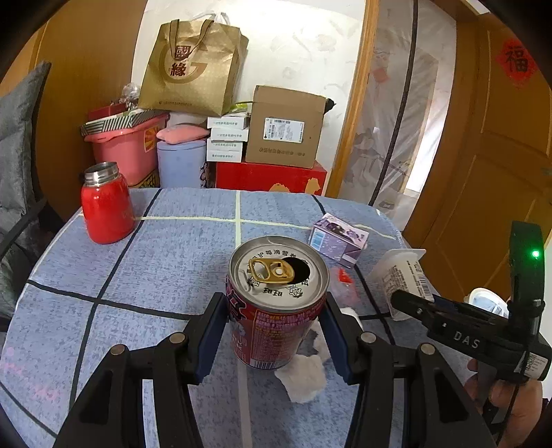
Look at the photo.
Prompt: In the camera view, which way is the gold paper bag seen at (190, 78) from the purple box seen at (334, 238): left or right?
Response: left

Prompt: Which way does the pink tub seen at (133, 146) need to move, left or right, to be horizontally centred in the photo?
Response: right

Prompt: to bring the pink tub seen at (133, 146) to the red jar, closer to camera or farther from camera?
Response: closer

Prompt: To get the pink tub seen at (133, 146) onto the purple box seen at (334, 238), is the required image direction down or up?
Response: down

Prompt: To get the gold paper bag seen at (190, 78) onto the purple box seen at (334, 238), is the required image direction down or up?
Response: down

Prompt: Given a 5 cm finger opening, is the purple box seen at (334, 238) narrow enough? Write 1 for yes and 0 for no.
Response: 0

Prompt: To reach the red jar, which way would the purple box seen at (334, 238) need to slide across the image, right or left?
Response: left

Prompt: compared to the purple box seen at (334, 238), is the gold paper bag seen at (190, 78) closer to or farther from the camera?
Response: farther

